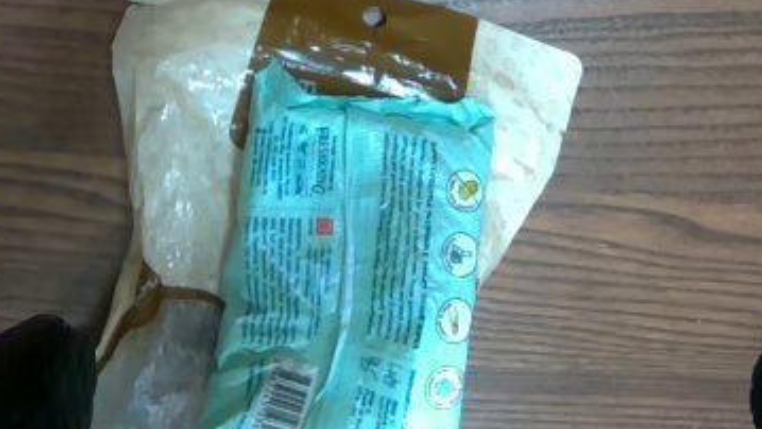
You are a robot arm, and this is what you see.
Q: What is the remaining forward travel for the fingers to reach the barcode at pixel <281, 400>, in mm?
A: 70 mm forward.
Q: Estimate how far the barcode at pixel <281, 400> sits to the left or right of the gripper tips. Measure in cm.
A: Around 4 cm left.
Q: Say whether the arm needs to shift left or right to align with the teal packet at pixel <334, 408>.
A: Left for the teal packet at pixel <334, 408>.
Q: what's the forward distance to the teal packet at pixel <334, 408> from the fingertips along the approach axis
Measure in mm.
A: The teal packet at pixel <334, 408>: 70 mm.
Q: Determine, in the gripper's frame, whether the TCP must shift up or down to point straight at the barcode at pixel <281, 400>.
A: It's down in the gripper's frame.
